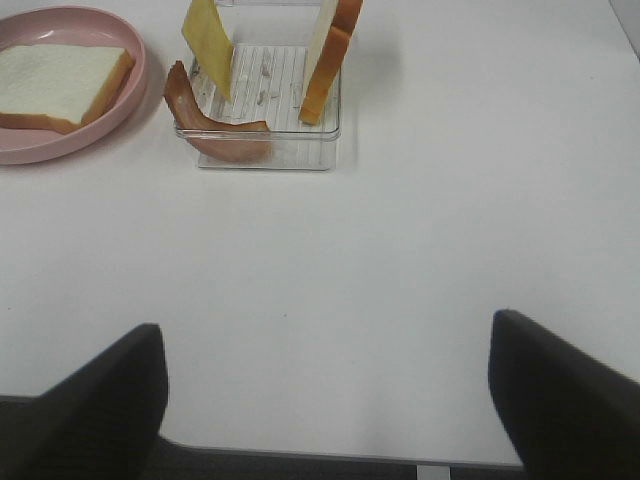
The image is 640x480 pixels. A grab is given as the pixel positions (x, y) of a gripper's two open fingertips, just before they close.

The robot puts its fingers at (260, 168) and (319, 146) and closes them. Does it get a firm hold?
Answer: No

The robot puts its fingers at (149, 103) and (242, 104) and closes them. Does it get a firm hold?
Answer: Yes

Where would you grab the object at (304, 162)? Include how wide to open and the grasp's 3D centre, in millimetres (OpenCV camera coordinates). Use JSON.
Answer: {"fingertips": [[150, 109], [240, 105]], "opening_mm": 73, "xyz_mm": [-102, -94, 412]}

